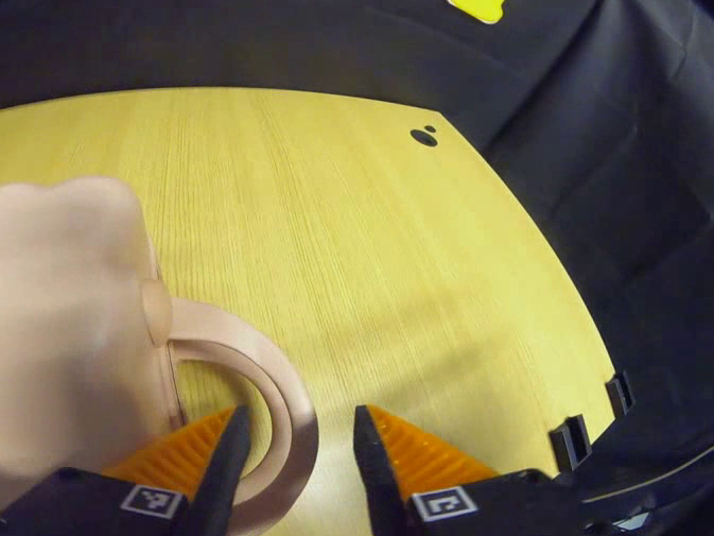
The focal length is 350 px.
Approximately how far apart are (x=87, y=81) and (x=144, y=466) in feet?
1.726

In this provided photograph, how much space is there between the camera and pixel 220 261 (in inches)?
10.91

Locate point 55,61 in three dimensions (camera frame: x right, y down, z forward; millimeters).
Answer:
(-383, -320, 227)

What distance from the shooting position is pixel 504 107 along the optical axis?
1.782 feet

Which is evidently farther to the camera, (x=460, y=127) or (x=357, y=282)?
(x=460, y=127)

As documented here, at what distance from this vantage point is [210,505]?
2.41 inches

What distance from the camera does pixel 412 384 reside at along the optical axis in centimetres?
27.8

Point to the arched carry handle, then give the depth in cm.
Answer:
[275, 402], 15.0 cm

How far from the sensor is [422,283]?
347 mm

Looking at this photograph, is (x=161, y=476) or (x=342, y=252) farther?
(x=342, y=252)

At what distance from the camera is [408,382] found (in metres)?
0.278

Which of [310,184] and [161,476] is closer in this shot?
[161,476]

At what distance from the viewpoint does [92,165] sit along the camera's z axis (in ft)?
0.895

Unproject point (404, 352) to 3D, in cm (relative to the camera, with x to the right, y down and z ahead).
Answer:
(4.4, 8.6, 29.4)

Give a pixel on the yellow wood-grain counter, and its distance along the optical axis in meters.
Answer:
(368, 276), 0.328 meters

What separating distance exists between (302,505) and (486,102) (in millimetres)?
717

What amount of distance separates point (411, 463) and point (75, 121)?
513 millimetres

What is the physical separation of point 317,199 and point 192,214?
5.35 inches

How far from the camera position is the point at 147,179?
0.959 ft
